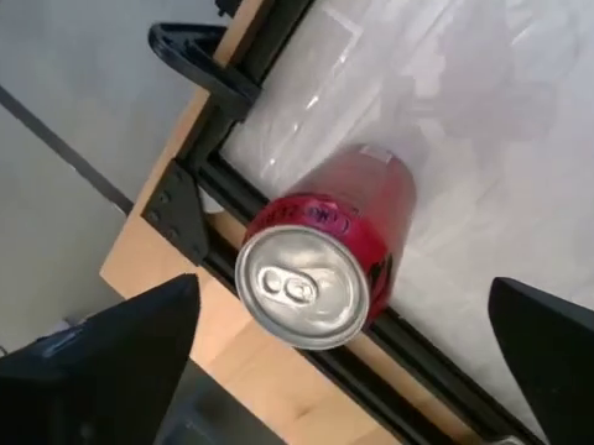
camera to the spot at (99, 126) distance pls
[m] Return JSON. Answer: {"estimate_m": 1.316}
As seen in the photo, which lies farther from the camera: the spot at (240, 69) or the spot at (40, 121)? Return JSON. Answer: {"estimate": "spot at (40, 121)"}
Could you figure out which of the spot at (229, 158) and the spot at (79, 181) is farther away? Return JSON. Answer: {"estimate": "spot at (79, 181)"}
